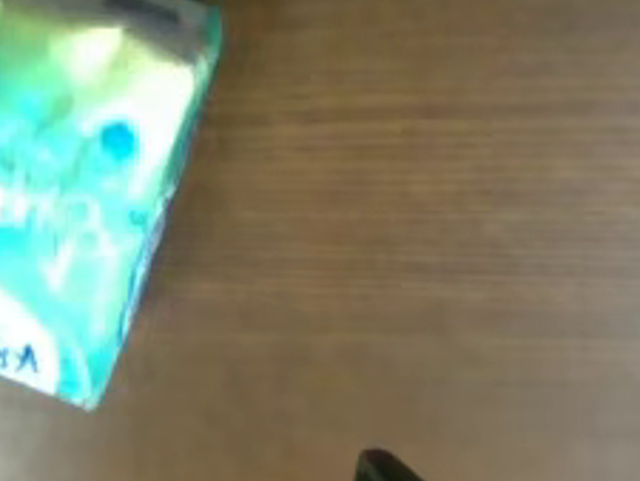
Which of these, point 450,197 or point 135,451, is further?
point 135,451

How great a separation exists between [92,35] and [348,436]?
109 millimetres

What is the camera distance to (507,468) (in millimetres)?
204

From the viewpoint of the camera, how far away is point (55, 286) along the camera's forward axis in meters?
0.147

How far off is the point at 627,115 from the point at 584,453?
0.074 meters

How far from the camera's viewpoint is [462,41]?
155 millimetres

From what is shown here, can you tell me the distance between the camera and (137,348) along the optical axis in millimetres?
195

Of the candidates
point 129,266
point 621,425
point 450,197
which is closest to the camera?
point 129,266

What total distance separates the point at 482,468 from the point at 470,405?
1.7 centimetres

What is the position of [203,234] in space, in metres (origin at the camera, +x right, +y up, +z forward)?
(-0.023, 0.001, 0.178)

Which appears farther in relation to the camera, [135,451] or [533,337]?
[135,451]

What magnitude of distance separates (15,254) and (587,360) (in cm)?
10.8

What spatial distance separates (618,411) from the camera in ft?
0.635

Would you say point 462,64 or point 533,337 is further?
point 533,337

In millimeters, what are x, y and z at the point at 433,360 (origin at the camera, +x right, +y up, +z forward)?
(21, -23, 190)

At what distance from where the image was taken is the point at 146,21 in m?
0.136

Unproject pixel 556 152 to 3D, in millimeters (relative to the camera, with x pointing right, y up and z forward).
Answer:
(38, 15, 164)

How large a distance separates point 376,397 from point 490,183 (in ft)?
0.176

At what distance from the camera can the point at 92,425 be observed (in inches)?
8.21

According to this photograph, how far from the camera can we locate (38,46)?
0.129 metres

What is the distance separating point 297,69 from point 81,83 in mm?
42

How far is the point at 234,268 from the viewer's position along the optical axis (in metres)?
0.182

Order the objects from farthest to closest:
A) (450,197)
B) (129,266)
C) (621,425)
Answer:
(621,425), (450,197), (129,266)
